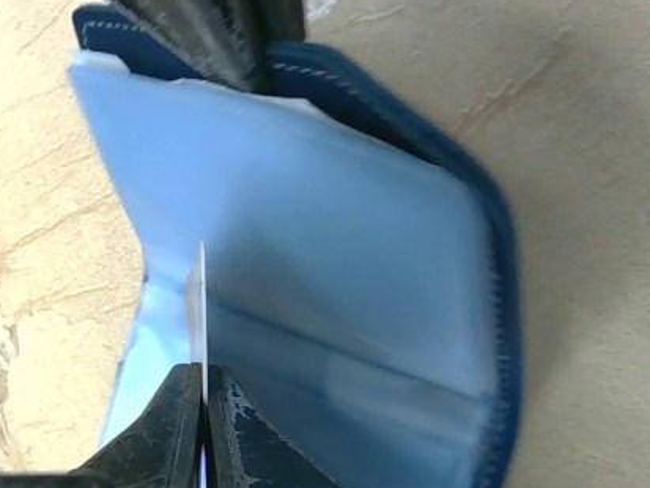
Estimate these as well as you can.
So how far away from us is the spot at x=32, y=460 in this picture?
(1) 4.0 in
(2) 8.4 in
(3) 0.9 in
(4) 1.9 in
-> 2
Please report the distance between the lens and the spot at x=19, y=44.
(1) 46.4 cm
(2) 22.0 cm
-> 2
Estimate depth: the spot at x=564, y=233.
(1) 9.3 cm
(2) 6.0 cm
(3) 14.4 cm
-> 3
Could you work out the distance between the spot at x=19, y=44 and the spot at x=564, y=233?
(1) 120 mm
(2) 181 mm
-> 2
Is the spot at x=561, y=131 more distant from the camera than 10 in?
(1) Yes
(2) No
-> 2
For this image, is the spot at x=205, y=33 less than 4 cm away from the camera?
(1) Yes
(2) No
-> 2
